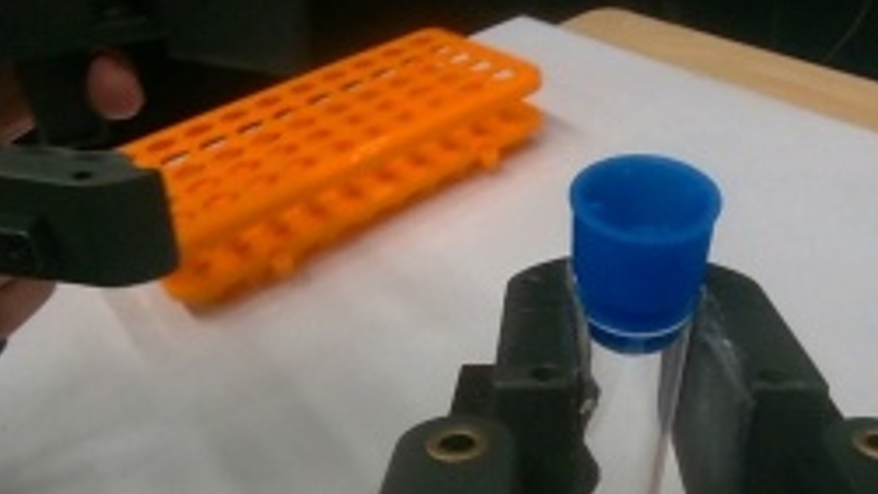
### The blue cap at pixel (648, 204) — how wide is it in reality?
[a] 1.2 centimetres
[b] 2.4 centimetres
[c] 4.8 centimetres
a

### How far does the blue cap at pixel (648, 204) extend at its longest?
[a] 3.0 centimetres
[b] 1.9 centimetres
b

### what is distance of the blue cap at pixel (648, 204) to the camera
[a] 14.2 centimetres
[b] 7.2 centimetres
b

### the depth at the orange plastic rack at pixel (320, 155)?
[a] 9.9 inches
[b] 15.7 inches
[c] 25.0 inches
b

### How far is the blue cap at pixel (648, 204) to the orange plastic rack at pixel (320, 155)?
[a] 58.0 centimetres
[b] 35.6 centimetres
b

